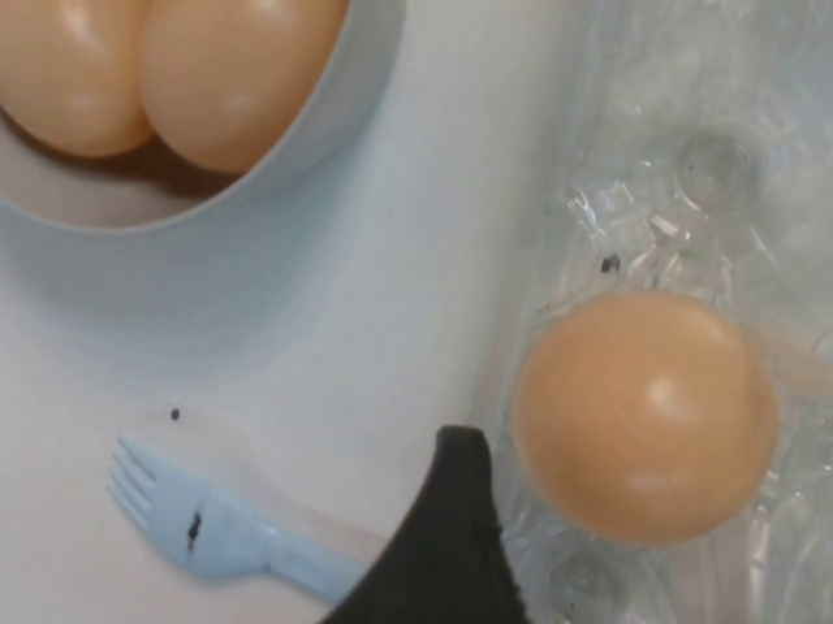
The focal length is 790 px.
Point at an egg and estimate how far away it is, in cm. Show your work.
Pixel: (646, 406)
Edges: (520, 375), (770, 459)
Apparent size = √((770 − 520)² + (459 − 375)²) = 264 px
Physical size ≈ 4.5 cm
Depth = focal length × physical size ÷ apparent size = 790 × 4.5 ÷ 264 = 13.5 cm
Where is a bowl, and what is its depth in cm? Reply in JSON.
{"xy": [146, 189], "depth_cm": 19.6}
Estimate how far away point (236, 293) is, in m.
0.216
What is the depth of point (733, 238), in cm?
16.5
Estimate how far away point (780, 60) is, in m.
0.159
